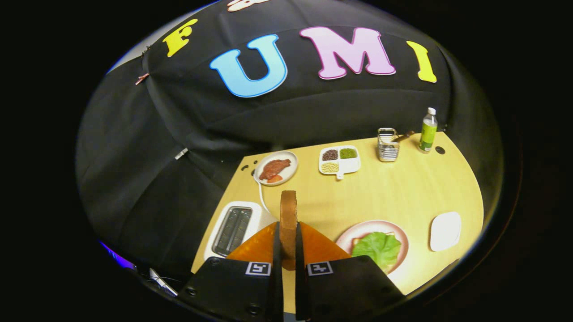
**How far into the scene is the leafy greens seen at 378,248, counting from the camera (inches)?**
10.0

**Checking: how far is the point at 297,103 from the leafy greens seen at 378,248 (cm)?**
66.4

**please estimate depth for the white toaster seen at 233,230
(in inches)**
10.5

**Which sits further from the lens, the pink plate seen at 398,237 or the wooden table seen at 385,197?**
wooden table

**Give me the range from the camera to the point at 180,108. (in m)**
0.594

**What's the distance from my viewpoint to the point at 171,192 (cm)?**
63.6

